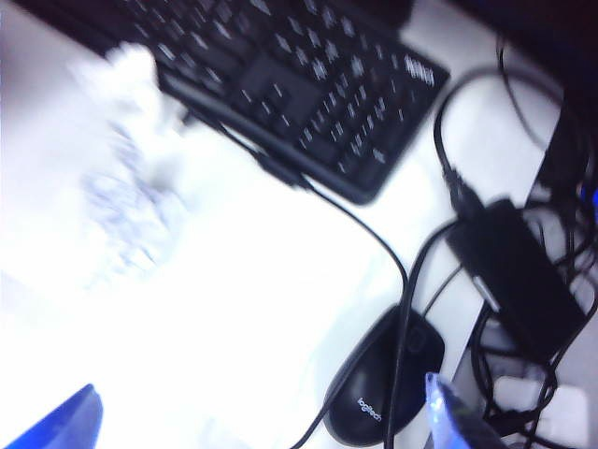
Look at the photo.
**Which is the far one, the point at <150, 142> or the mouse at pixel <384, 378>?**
the point at <150, 142>

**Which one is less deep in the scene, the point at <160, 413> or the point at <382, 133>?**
the point at <160, 413>

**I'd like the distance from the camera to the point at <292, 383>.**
327 mm

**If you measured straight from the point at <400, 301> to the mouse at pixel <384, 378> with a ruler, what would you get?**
61 mm

